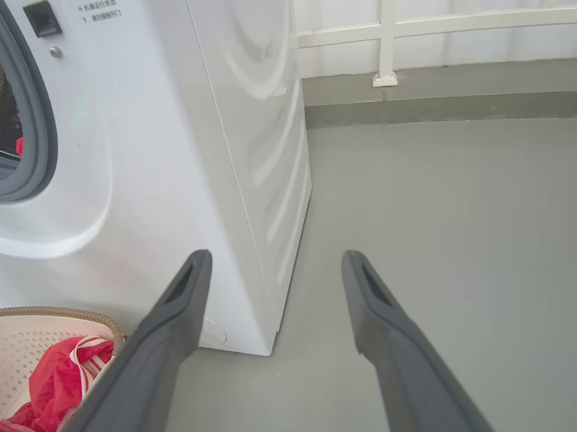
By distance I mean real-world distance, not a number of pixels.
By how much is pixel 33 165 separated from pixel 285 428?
41.3 centimetres

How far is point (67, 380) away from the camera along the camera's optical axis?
0.39 meters

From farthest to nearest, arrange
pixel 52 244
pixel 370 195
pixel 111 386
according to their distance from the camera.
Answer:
pixel 370 195 → pixel 52 244 → pixel 111 386

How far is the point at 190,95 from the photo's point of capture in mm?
228

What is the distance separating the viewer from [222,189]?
287 millimetres

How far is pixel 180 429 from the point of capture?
421 millimetres

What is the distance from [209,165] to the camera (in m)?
0.26

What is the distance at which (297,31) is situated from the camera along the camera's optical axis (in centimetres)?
92.4

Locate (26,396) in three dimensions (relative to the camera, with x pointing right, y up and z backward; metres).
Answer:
(-0.407, -0.283, -0.476)

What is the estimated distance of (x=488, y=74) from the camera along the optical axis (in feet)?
3.14

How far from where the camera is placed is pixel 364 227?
658 mm

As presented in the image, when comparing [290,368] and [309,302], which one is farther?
[309,302]

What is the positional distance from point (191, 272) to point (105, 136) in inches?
8.77

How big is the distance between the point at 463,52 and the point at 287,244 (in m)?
0.89

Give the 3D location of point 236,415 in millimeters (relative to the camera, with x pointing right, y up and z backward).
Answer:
(-68, -260, -427)

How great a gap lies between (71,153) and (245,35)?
0.20m

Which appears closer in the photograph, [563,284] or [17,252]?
[17,252]

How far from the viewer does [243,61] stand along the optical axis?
0.32m

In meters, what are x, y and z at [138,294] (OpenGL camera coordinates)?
(-0.193, -0.100, -0.408)

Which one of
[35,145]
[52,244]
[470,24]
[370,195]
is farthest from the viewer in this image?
[470,24]

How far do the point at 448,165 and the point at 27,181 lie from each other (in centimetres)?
78.9

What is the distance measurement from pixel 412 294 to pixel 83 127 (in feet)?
1.63

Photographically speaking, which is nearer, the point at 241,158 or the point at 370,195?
the point at 241,158
